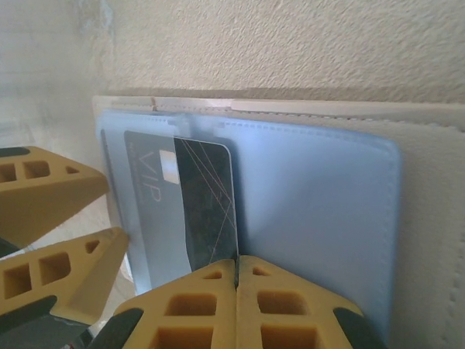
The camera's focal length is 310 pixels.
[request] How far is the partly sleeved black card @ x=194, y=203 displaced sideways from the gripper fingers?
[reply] 1.5 centimeters left
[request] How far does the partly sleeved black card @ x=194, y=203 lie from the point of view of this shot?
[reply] about 10.3 centimeters
